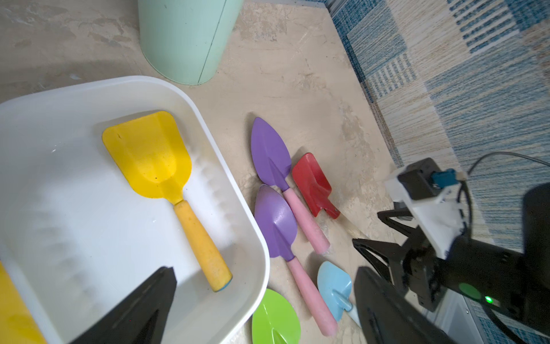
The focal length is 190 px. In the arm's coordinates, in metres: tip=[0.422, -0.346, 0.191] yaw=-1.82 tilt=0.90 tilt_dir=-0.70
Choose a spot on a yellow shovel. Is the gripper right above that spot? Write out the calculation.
Yellow shovel: at (149, 155)
Spot straight below the gripper: (204, 253)
Gap right in the picture ≈ -0.067 m
Gap up in the picture ≈ 0.096 m
Picture right, in the arm's axes = (cos(yaw), sin(yaw)) = (cos(-1.82), sin(-1.82)) = (-0.247, -0.969)
Picture up, in the arm's axes = (-sin(yaw), cos(yaw)) = (0.969, -0.247)
Move = gap right * picture right + gap up * picture up = -0.067 * (-0.247, -0.969) + 0.096 * (0.969, -0.247) = (0.110, 0.041) m
Target = tip + move = (0.422, -0.346) + (0.110, 0.041) = (0.532, -0.305) m
Length of the move = sqrt(0.110^2 + 0.041^2) = 0.117 m
Lined up (within 0.02 m)? 0.117 >= 0.02, so no
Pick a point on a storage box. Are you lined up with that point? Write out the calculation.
Storage box: at (75, 208)
Spot straight below the gripper: (204, 253)
Gap right in the picture ≈ -0.122 m
Gap up in the picture ≈ 0.040 m
Picture right, in the arm's axes = (cos(yaw), sin(yaw)) = (cos(-1.82), sin(-1.82)) = (-0.247, -0.969)
Picture up, in the arm's axes = (-sin(yaw), cos(yaw)) = (0.969, -0.247)
Move = gap right * picture right + gap up * picture up = -0.122 * (-0.247, -0.969) + 0.040 * (0.969, -0.247) = (0.069, 0.108) m
Target = tip + move = (0.422, -0.346) + (0.069, 0.108) = (0.491, -0.238) m
Length of the move = sqrt(0.069^2 + 0.108^2) = 0.128 m
Lined up (within 0.02 m)? 0.128 >= 0.02, so no
